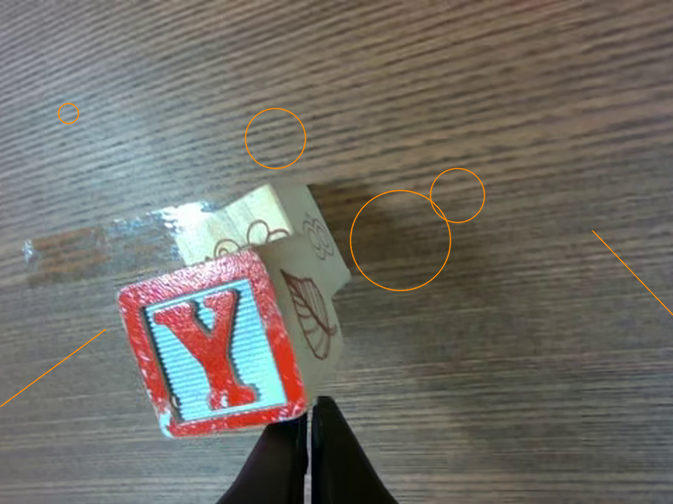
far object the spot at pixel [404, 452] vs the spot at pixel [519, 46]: spot at pixel [404, 452]
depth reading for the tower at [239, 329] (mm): 77
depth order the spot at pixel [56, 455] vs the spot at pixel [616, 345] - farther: spot at pixel [56, 455]
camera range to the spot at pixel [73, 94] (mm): 146
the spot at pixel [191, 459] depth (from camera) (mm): 154
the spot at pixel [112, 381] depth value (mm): 157
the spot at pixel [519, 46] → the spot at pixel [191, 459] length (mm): 161
